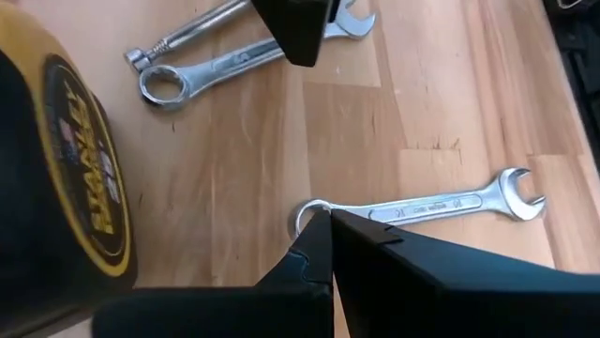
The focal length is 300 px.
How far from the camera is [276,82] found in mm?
146

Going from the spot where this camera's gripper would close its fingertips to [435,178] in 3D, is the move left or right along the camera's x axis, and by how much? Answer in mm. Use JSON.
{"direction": "right", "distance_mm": 58}

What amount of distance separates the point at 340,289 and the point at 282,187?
0.058 m

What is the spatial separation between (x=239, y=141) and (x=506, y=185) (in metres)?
0.143

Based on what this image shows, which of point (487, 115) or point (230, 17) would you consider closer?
point (230, 17)

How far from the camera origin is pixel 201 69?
0.448ft

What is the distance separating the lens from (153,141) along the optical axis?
125mm

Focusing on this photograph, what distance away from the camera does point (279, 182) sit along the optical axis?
13.5cm

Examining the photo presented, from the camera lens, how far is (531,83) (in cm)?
19.3

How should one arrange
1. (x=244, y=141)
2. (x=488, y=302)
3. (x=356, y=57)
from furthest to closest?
1. (x=356, y=57)
2. (x=244, y=141)
3. (x=488, y=302)

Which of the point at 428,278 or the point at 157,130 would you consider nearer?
the point at 428,278

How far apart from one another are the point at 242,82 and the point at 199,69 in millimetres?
20

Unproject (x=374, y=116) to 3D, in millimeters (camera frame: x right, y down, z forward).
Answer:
(37, -28, 156)

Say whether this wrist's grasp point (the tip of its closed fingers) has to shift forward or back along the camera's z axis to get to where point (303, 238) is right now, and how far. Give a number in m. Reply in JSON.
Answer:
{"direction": "back", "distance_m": 0.029}

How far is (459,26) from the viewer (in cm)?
18.9

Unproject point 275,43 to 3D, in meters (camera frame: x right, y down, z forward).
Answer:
(-0.013, -0.063, 0.149)

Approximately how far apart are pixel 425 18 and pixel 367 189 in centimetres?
11.6

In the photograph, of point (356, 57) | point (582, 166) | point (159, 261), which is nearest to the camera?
point (159, 261)

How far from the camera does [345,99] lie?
154 mm

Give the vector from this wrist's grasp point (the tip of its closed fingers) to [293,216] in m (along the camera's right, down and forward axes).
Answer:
(-0.014, 0.000, 0.023)

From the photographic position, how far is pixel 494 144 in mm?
172

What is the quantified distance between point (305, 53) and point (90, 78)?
0.296ft

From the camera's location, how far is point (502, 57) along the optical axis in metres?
0.191

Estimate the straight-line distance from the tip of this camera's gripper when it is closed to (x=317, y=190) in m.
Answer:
0.031

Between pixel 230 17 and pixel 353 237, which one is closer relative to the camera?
pixel 353 237

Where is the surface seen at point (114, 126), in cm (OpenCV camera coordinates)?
(-7.7, -1.9, 12.3)
